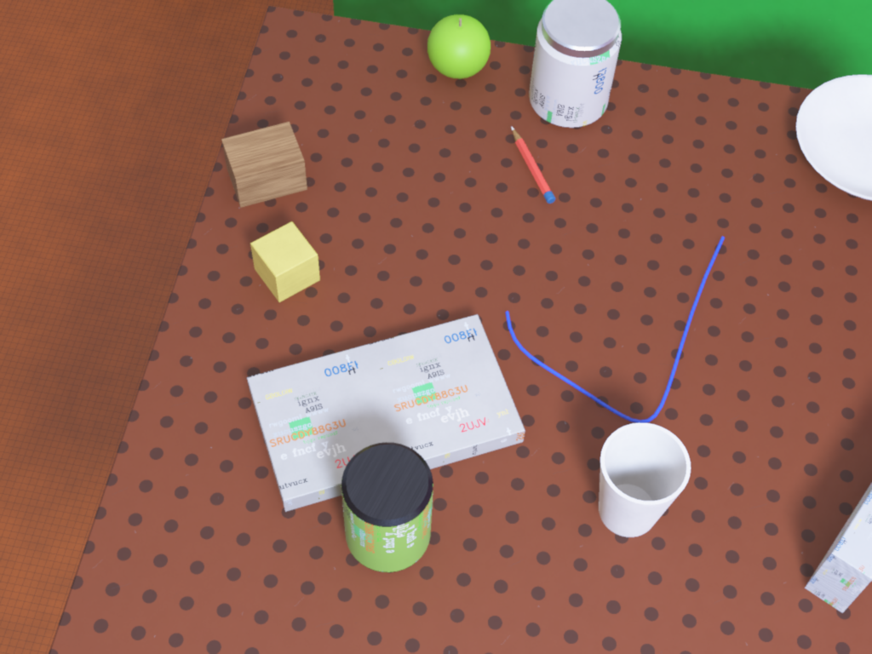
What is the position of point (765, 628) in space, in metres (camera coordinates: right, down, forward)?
(0.279, 0.255, 1.115)

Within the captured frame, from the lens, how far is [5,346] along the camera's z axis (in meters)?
2.309

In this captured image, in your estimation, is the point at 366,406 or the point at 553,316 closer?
the point at 366,406

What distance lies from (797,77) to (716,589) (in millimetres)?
967

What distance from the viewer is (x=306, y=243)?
4.096 feet

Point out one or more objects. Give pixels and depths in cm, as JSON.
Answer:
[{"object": "cube", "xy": [285, 261], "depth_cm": 123.7}, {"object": "cup", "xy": [641, 476], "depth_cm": 116.1}]

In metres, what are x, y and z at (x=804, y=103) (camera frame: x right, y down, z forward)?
(0.384, -0.233, 1.374)

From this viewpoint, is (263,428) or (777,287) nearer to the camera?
(263,428)

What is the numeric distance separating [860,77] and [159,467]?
2.716 ft

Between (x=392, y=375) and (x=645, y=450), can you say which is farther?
(x=392, y=375)

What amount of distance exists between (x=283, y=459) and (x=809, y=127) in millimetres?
655

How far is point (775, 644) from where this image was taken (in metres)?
1.108

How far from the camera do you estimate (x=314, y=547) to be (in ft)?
3.744

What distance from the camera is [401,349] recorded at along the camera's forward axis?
121.7 cm

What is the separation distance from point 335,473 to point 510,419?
0.537 ft

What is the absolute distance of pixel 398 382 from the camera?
1199mm

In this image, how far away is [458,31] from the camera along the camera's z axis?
137.2cm

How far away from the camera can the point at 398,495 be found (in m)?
1.049
